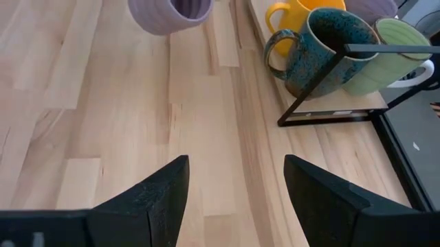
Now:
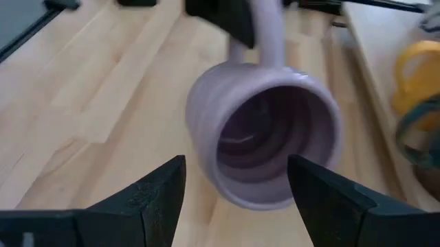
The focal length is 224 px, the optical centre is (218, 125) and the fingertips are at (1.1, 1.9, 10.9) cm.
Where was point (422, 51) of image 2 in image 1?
[278, 9]
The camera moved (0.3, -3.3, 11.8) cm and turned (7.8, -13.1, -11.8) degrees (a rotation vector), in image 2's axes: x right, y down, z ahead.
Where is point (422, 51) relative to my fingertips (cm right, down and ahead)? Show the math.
In image 1: (278, 9)
Lens distortion: small
With the camera's turn undone = (278, 9) rotated by (-7.8, 13.1, 11.8) degrees = (353, 56)
Shift in x = 353 - 422 = -69 px
Pixels from centre = 353 - 218 = 135 px
Depth = (focal length · move right - pixels from centre · move ahead) / shift = (224 · 0.3 - 135 · 11.8) / (-69) = (67.2 - 1593) / (-69) = -1525.8 / (-69) = 22.1 cm
Right of the camera ≈ 20.4 cm
Down from the camera ≈ -7.3 cm
From the fingertips = (right, down, depth) - fingertips = (20.4, -7.3, 22.1) - (1.1, 1.9, 10.9) = (19.3, -9.2, 11.2) cm
Would the fingertips close on that exact spot? no
